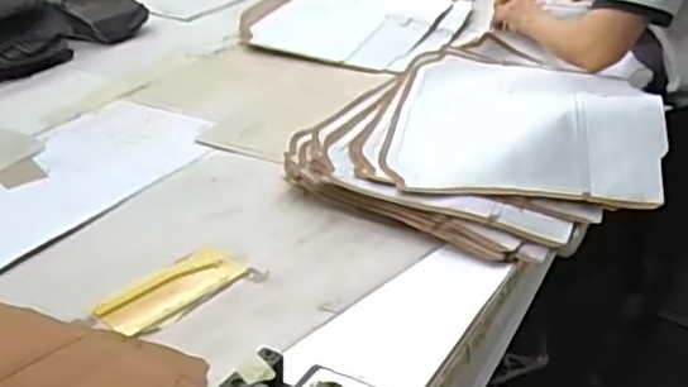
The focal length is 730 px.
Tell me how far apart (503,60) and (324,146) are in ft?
1.343

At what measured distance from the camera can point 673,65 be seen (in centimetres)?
117.4

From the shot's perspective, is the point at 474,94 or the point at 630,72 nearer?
the point at 474,94

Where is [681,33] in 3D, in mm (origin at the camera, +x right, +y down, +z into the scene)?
(522, -248, 1127)

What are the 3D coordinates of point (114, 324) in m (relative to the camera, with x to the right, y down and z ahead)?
(-0.211, 0.121, 0.671)

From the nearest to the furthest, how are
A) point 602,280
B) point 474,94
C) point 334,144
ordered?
point 334,144, point 474,94, point 602,280

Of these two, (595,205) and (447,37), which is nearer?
(595,205)

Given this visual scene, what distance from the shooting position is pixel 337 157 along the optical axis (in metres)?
0.879

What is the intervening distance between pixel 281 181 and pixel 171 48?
0.580m

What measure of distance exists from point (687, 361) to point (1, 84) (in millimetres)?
1406

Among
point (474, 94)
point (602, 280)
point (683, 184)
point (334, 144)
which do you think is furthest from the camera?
point (602, 280)

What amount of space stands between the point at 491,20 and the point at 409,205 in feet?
2.596

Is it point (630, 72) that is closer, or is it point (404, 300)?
point (404, 300)

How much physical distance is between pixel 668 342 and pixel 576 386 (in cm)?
22.7

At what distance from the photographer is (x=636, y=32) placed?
3.675ft

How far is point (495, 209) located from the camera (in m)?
0.770

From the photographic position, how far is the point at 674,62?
3.840 feet

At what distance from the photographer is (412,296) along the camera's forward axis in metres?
0.689

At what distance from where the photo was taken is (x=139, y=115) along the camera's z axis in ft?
3.520

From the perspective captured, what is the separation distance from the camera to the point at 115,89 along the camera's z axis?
3.925 ft

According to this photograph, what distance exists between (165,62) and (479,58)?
1.838ft

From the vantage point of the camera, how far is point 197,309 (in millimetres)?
692

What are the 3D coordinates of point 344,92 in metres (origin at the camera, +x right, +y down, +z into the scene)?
(0.001, -0.164, 1.187)
